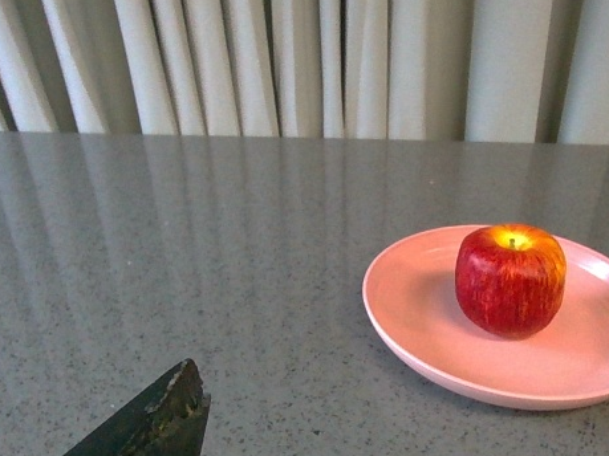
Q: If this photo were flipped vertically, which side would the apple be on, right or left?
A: right
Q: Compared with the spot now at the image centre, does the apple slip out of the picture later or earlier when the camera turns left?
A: earlier
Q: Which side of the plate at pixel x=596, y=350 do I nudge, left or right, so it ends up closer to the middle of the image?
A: right
